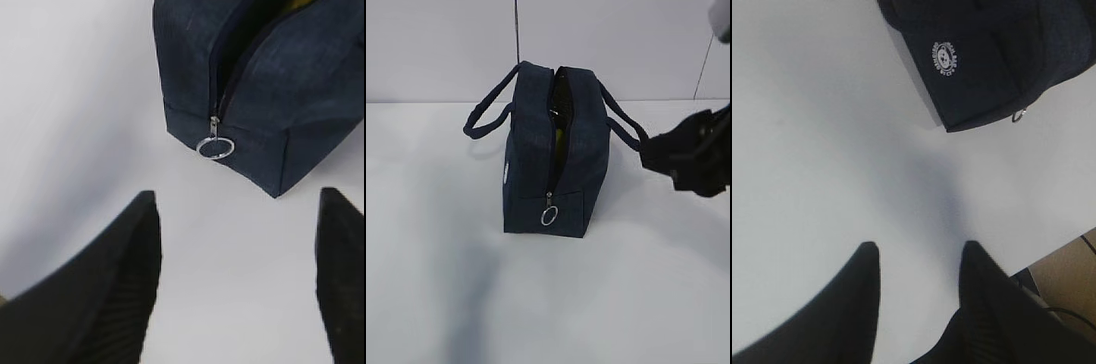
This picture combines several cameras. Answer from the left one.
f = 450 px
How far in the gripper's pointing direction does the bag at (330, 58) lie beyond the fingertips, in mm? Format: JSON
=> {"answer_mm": 159}
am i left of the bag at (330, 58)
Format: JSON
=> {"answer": true}
